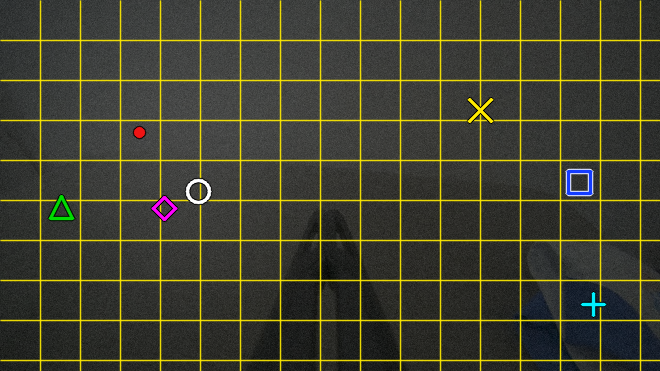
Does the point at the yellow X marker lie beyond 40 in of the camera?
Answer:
no
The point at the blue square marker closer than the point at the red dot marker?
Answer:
yes
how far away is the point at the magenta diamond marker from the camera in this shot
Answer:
14.7 in
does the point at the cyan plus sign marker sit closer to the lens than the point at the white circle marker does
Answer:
yes
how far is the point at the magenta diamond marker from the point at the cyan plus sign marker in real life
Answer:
19.2 in
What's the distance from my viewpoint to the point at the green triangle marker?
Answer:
14.9 in
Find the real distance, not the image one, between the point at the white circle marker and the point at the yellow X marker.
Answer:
23.6 in
